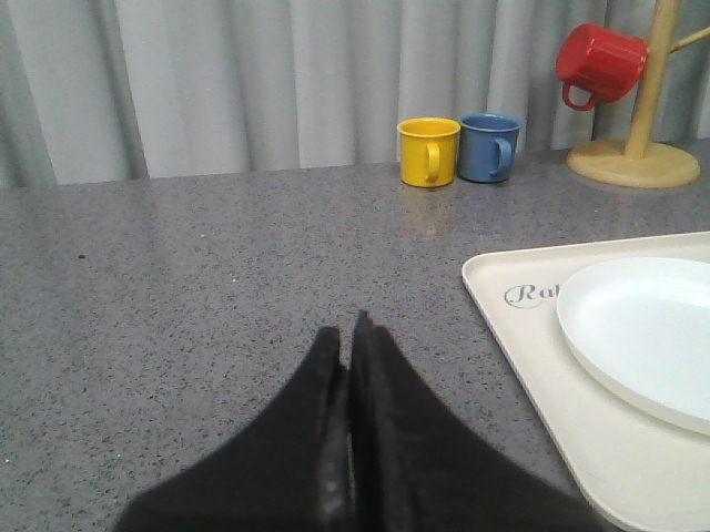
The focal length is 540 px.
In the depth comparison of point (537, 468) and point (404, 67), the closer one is point (537, 468).
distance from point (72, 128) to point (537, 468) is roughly 65 centimetres
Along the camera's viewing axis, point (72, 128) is 68 centimetres out.
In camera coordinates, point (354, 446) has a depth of 10 centimetres.
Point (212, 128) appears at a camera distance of 70 centimetres.
